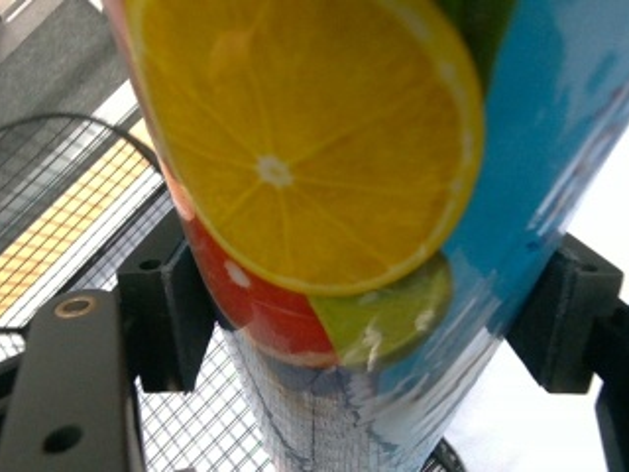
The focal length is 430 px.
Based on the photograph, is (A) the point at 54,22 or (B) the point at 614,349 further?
(A) the point at 54,22

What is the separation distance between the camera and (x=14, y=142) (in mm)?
1158

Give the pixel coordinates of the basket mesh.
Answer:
[34,236]

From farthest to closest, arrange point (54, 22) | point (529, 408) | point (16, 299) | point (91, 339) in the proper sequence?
point (54, 22), point (16, 299), point (529, 408), point (91, 339)

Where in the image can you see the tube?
(339,197)

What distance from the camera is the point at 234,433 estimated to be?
0.329m

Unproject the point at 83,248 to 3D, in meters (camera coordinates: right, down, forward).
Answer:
(-0.205, 0.011, 0.381)

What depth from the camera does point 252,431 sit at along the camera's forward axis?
327 mm

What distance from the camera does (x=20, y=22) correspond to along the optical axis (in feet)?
4.259

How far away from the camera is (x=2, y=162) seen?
114.6 centimetres

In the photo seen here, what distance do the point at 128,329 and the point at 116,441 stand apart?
2.9cm

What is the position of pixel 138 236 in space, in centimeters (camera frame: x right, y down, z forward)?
(-15.4, 0.1, 37.5)

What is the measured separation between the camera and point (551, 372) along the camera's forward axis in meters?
0.082

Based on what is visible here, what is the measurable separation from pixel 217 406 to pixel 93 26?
1316mm

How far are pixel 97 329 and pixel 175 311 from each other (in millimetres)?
14

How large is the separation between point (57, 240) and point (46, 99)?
107.2cm

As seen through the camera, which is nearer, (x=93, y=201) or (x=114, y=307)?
(x=114, y=307)

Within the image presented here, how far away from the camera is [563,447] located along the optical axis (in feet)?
0.973

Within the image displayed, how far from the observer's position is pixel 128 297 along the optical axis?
0.252 ft
